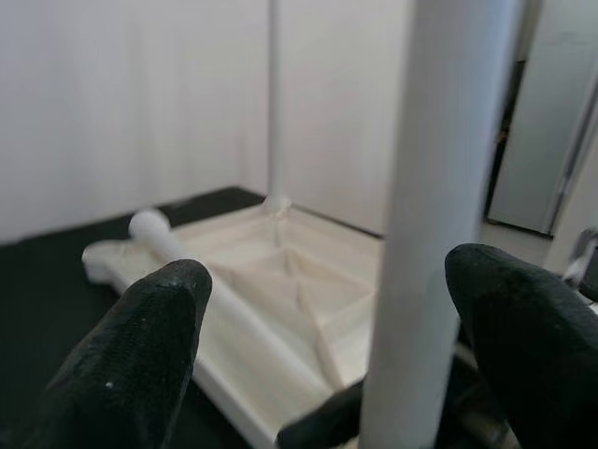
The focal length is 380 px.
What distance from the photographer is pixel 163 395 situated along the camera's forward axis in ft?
0.222

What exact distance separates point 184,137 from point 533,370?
0.813 m

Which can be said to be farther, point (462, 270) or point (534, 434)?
point (462, 270)

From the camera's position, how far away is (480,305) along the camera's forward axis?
3.22 inches

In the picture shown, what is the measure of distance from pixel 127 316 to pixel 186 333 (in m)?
0.015

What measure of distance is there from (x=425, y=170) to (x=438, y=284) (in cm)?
3.2

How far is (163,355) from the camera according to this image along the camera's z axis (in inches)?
2.77

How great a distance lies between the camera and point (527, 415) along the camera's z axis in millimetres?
69

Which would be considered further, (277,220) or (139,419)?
(277,220)

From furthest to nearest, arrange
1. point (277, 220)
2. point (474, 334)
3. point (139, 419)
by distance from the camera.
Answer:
point (277, 220) → point (474, 334) → point (139, 419)

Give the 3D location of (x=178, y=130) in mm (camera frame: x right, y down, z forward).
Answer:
(-243, -191, 789)

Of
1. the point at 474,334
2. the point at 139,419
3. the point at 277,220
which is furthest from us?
the point at 277,220

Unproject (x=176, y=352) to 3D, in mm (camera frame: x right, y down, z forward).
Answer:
(-24, 26, 76)

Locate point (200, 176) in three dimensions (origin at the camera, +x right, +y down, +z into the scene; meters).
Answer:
(-0.213, -0.103, 0.848)

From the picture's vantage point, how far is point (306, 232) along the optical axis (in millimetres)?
670

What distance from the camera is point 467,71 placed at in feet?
0.320

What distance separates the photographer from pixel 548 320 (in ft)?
0.214

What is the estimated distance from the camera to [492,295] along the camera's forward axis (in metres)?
0.078

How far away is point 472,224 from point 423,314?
3.0 centimetres

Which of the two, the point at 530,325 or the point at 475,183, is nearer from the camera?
the point at 530,325

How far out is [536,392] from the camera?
66mm

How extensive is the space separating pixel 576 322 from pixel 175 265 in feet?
0.270
